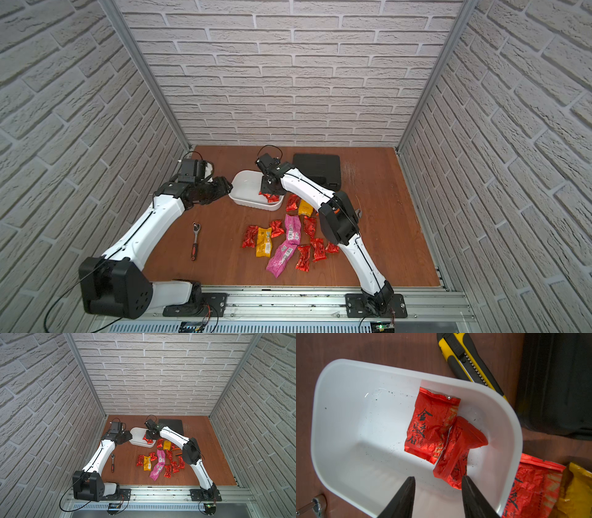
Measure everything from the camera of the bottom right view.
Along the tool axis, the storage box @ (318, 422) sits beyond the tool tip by 6.8 cm.
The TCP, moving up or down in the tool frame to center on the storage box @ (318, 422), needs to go 2.4 cm up.
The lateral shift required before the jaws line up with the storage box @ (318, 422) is 17.3 cm left.
